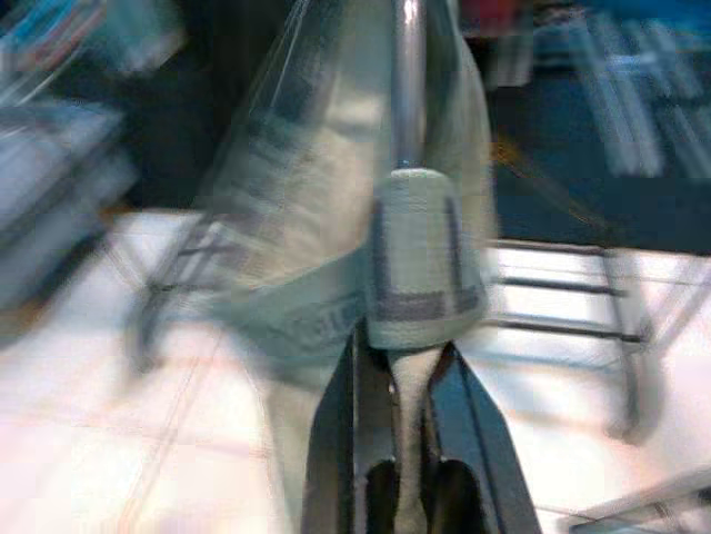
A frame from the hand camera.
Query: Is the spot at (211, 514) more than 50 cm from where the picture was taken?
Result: yes
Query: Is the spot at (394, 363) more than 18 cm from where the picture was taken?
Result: no
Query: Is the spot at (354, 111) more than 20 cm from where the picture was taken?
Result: no
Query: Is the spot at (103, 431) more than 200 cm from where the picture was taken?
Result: no
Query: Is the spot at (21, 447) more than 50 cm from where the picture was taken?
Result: yes
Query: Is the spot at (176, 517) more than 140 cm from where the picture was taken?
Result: no
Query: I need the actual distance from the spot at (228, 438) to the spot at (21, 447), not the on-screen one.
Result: 39.3 cm
